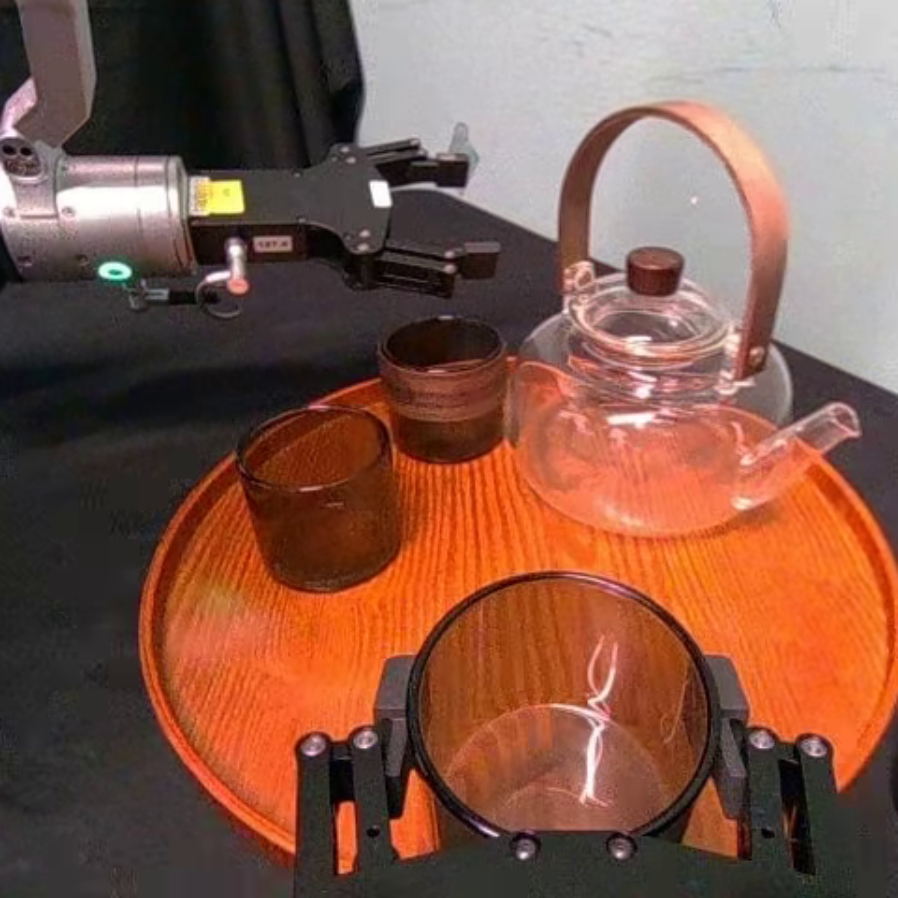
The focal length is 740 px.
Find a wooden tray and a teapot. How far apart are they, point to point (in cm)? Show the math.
Wooden tray: pixel (255, 663), depth: about 29.9 cm
Teapot: pixel (637, 431), depth: about 32.9 cm
Difference across the image: about 18.6 cm
Depth difference = 32.9 - 29.9 = 3.0 cm
Straight-line distance = sqrt(difference across the image^2 + depth difference^2) = sqrt(18.6^2 + 3.0^2) = 18.8 cm
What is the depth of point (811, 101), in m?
0.47
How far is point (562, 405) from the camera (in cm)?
34.6
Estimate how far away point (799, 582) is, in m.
0.33
